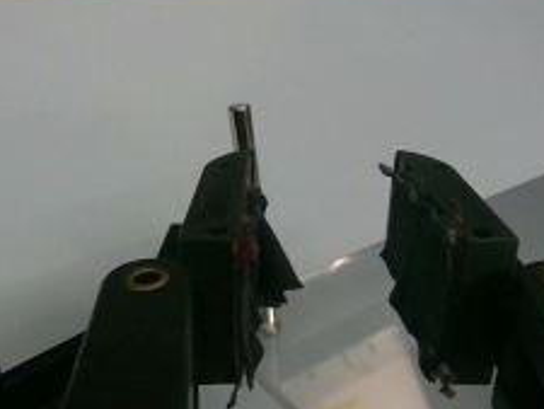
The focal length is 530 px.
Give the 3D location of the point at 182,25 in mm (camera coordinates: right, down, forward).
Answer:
(-44, -88, 255)

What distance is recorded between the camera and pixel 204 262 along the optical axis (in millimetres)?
77

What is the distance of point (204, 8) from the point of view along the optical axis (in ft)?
0.883

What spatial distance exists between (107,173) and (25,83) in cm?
5.5

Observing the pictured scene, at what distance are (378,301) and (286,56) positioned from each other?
13.5 cm

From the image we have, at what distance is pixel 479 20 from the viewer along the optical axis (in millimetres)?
341

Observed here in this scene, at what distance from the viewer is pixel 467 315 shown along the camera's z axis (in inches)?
3.07

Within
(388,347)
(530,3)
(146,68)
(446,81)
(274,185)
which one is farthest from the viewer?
(530,3)

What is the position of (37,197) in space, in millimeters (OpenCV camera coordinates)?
(-79, -3, 177)

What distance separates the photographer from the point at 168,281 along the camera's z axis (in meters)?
0.071

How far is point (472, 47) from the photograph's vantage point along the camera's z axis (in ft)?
1.041

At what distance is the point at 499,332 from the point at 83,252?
0.431 ft

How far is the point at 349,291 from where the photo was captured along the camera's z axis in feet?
0.611

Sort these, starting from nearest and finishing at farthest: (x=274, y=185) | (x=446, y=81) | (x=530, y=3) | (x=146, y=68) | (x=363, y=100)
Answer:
(x=274, y=185), (x=146, y=68), (x=363, y=100), (x=446, y=81), (x=530, y=3)

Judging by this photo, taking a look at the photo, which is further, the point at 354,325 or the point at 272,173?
the point at 272,173

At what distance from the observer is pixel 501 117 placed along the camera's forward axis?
0.911ft

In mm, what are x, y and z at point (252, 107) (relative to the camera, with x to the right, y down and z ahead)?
(-9, -43, 232)

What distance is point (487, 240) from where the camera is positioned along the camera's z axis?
0.074 m

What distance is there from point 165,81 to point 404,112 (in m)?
0.117

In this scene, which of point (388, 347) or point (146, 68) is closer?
point (388, 347)

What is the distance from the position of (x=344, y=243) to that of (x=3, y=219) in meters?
0.118

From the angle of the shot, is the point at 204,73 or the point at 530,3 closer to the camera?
the point at 204,73

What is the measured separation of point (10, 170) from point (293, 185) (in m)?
0.103
